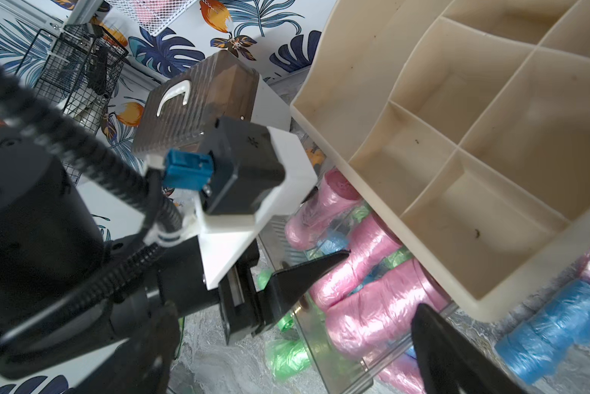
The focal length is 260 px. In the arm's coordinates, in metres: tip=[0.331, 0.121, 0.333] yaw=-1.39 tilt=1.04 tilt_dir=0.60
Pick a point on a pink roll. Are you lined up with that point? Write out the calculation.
Pink roll: pixel (373, 241)
Where the gripper would land if it went straight down: (397, 314)
Error right in the image ~ -0.012 m
Error up in the image ~ 0.051 m
Image right, in the arm's axes = (cos(yaw), sin(yaw)) = (cos(-1.39), sin(-1.39)) = (0.180, -0.984)
Image up, in the arm's axes = (-sin(yaw), cos(yaw)) = (0.984, 0.180)
Move = error right * image right + error up * image up = -0.012 * (0.180, -0.984) + 0.051 * (0.984, 0.180) = (0.048, 0.021) m
Goal = tip + move = (0.331, 0.121) + (0.048, 0.021) = (0.379, 0.142) m
Distance to move = sqrt(0.048**2 + 0.021**2) = 0.052 m
Lined up (within 0.02 m)? 0.052 >= 0.02, so no
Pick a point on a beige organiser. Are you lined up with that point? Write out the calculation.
Beige organiser: pixel (515, 166)
Where the gripper would land if it went straight down: (397, 314)
Error right in the image ~ 0.089 m
Error up in the image ~ 0.073 m
Image right, in the arm's axes = (cos(yaw), sin(yaw)) = (cos(-1.39), sin(-1.39)) = (0.180, -0.984)
Image up, in the arm's axes = (-sin(yaw), cos(yaw)) = (0.984, 0.180)
Move = error right * image right + error up * image up = 0.089 * (0.180, -0.984) + 0.073 * (0.984, 0.180) = (0.088, -0.074) m
Goal = tip + move = (0.331, 0.121) + (0.088, -0.074) = (0.419, 0.047) m
Distance to move = sqrt(0.088**2 + (-0.074)**2) = 0.115 m
Lined up (within 0.02 m)? 0.115 >= 0.02, so no
